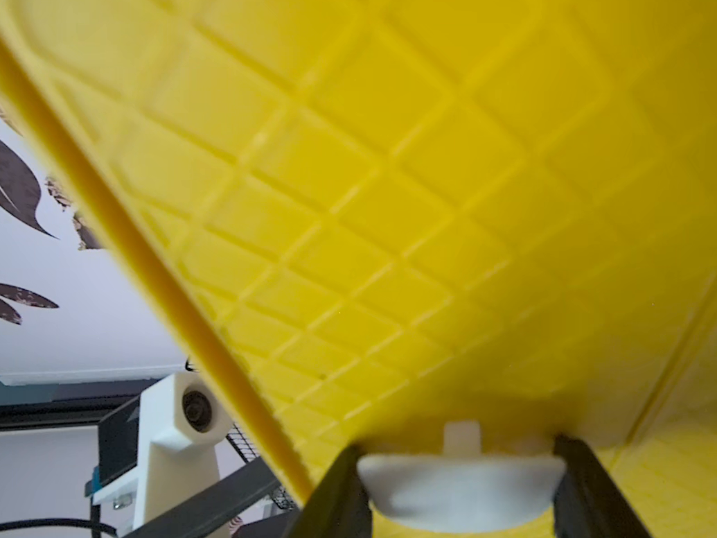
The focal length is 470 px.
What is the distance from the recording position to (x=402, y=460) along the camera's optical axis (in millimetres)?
86

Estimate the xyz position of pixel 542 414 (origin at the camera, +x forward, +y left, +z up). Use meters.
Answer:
(0.085, -0.034, -0.025)

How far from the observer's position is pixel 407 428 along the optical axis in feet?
0.30

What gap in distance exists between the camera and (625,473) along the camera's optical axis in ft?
0.34

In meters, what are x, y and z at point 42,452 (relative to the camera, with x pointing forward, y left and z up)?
(0.891, 0.471, -0.255)

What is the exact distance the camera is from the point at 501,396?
80 mm

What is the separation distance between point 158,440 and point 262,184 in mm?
211

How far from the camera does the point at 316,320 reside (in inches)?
2.72

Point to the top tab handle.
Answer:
(456, 488)

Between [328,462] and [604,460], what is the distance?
5.8 cm

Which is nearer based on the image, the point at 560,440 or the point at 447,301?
the point at 447,301

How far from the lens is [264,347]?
0.07 m

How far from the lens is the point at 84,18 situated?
0.143ft

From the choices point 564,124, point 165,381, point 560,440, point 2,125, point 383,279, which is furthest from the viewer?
point 2,125

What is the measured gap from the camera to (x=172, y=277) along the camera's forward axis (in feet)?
0.21

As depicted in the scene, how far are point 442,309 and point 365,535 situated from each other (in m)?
0.04

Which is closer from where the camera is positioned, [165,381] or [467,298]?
[467,298]

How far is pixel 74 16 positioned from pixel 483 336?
5.7 cm
